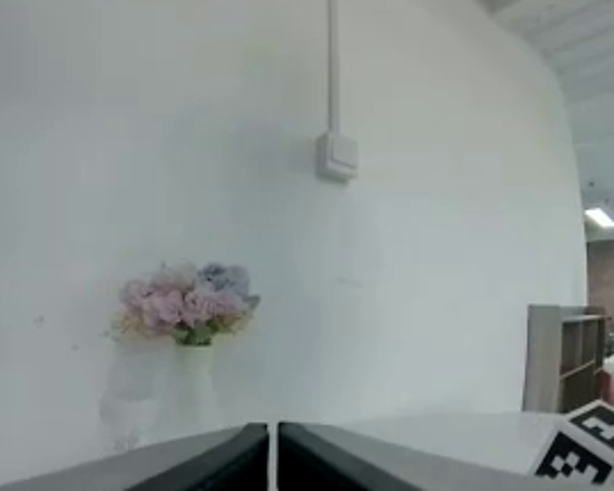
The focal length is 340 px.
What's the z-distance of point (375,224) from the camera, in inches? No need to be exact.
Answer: 32in from the camera.
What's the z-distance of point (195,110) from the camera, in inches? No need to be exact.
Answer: 23in from the camera.
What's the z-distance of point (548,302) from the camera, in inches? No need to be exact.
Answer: 55in from the camera.
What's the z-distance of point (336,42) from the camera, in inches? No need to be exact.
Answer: 32in from the camera.
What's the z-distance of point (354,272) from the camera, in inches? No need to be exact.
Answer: 30in from the camera.
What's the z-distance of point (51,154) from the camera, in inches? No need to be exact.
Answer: 18in from the camera.
